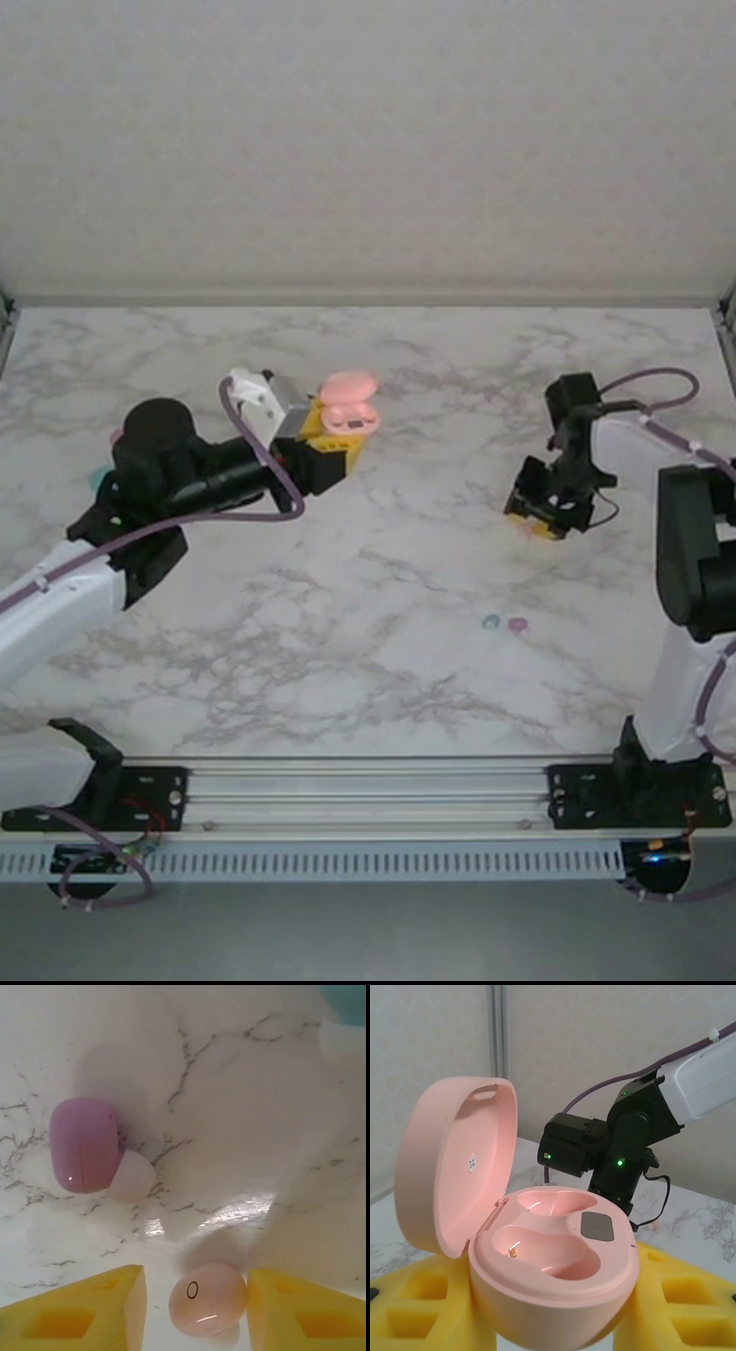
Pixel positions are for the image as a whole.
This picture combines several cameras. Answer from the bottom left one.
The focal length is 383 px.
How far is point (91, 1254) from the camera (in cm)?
10.9
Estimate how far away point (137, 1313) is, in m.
0.084
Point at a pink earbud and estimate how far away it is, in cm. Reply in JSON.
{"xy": [209, 1295], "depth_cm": 9.0}
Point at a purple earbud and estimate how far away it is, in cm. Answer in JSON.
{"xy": [86, 1144], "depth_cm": 7.7}
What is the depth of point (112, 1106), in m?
0.085
